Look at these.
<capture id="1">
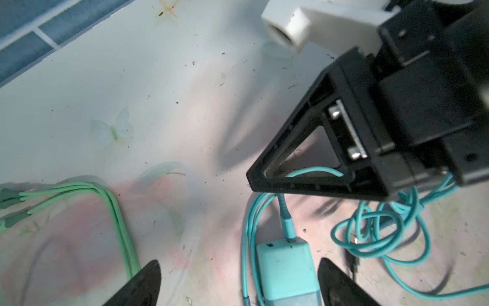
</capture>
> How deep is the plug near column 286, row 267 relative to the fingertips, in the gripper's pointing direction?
0.028 meters
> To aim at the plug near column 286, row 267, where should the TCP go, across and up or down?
right 0.040 meters; down 0.041 meters
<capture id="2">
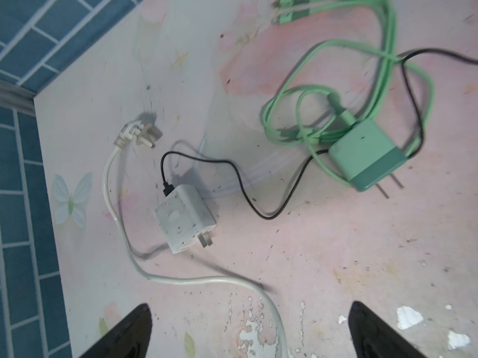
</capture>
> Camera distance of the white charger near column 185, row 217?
0.227 meters
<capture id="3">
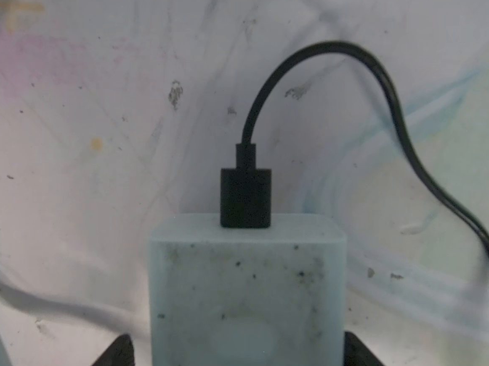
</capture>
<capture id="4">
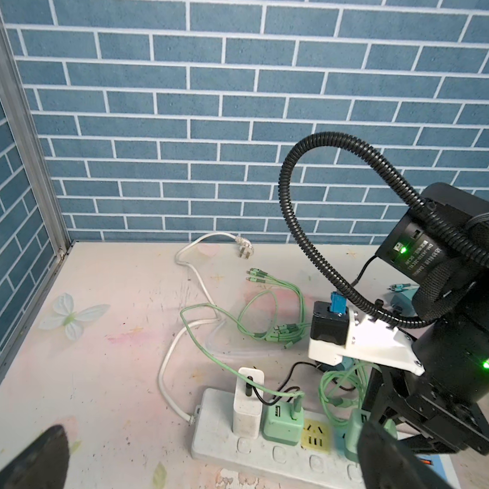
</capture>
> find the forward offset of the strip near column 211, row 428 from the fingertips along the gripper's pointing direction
0.189 meters
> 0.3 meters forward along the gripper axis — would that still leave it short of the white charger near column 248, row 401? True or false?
false
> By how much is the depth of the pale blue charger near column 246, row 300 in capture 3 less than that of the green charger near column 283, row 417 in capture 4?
0.259 meters
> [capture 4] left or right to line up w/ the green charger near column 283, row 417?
right
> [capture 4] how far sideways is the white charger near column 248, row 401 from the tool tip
right 0.047 meters
